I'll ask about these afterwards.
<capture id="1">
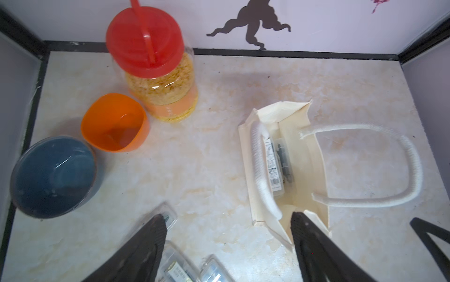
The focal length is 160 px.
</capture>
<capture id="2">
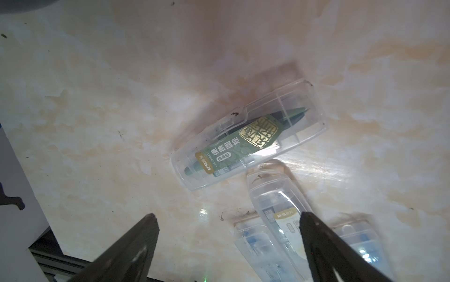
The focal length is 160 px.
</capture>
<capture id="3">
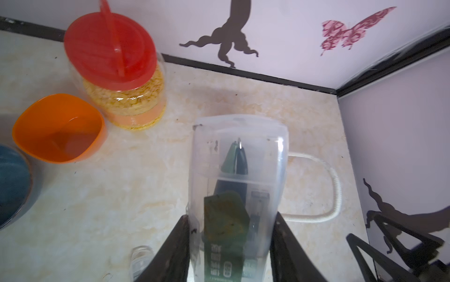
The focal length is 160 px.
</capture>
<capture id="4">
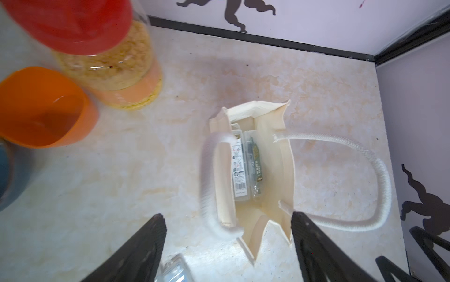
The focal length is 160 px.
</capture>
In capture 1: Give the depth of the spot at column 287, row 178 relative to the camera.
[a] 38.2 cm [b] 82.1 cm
a

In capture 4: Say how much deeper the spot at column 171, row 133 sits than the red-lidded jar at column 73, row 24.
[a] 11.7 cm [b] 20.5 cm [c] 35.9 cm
b

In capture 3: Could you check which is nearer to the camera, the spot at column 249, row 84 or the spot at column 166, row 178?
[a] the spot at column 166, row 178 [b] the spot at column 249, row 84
a

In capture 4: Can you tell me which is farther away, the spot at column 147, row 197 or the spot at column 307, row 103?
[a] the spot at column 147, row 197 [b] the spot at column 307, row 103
b

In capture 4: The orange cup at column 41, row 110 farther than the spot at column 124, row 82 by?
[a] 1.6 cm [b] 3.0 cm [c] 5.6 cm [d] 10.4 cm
c

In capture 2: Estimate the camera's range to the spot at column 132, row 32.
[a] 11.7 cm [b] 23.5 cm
a

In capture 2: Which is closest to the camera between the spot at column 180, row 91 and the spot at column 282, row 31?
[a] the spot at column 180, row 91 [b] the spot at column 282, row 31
b

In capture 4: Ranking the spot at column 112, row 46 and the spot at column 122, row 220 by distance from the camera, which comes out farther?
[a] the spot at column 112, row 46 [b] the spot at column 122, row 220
b

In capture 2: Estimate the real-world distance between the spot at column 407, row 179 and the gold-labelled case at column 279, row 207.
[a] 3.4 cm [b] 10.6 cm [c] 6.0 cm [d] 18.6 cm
b

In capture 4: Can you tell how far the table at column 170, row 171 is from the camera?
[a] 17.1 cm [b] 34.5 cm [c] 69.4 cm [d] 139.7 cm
b

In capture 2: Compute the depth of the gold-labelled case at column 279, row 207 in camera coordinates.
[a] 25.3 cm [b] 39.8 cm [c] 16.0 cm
c

